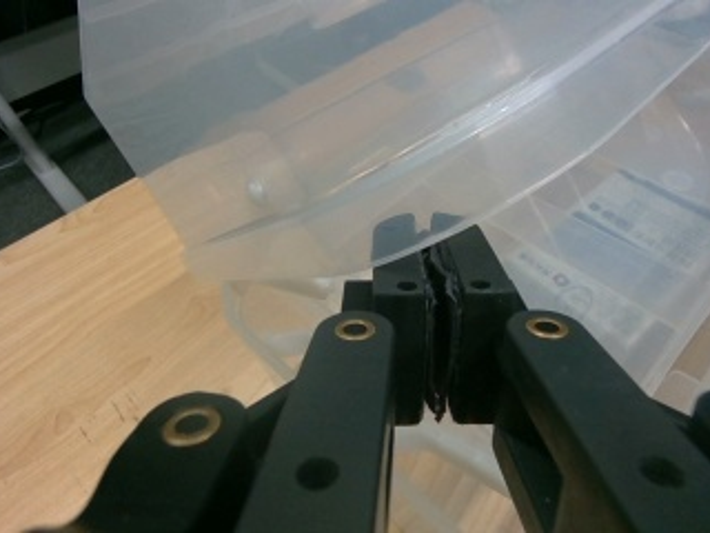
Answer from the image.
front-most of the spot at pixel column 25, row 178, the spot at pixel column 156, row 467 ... the spot at pixel column 156, row 467
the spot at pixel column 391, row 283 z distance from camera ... 9.1 centimetres
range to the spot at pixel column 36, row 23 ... 143.1 centimetres
